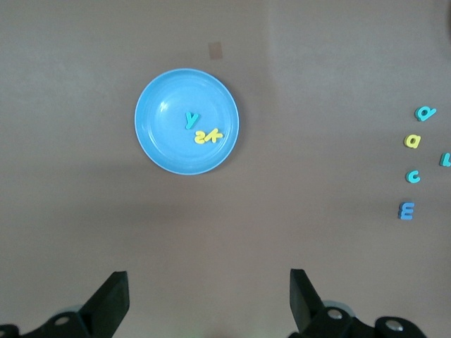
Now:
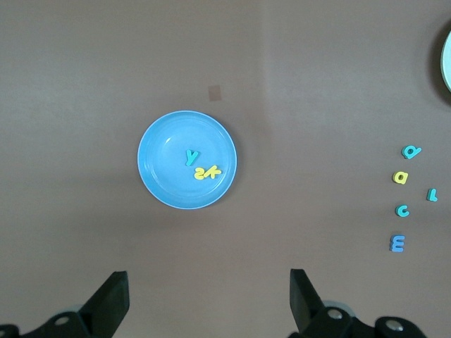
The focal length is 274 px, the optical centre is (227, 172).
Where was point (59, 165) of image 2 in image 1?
[53, 130]
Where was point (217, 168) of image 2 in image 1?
[218, 132]
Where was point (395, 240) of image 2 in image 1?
[404, 207]
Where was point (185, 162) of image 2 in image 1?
[185, 125]
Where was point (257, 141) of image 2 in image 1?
[261, 102]
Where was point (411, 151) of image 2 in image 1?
[425, 112]
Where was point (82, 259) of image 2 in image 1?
[80, 228]
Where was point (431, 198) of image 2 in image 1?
[444, 164]
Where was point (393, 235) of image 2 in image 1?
[402, 202]
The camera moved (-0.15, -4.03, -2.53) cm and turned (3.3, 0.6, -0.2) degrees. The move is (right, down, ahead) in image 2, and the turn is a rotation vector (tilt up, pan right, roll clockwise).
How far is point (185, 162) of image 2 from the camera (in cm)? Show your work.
Match in image 1: (185, 125)
Lens distortion: small
Corrected for the turn = (185, 125) rotated by (-3.3, -0.6, 0.2) degrees = (183, 141)
Disparity in y = 141 − 162 = -21 px
Pixels from centre = 141 − 172 = -31 px
Depth = (focal length × move down − pixels from centre × move ahead) ÷ disparity = (274 × (-4.03) − (-31) × (-2.53)) ÷ (-21) = (-1104.22 − 78.43) ÷ (-21) = -1182.65 ÷ (-21) = 56.3 cm
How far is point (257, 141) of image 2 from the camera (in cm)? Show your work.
Match in image 1: (261, 102)
Lens distortion: small
Corrected for the turn = (261, 102) rotated by (-3.3, -0.6, 0.2) degrees = (258, 119)
Disparity in y = 119 − 141 = -22 px
Pixels from centre = 119 − 172 = -53 px
Depth = (focal length × move down − pixels from centre × move ahead) ÷ disparity = (274 × (-4.03) − (-53) × (-2.53)) ÷ (-22) = (-1104.22 − 134.09) ÷ (-22) = -1238.31 ÷ (-22) = 56.3 cm
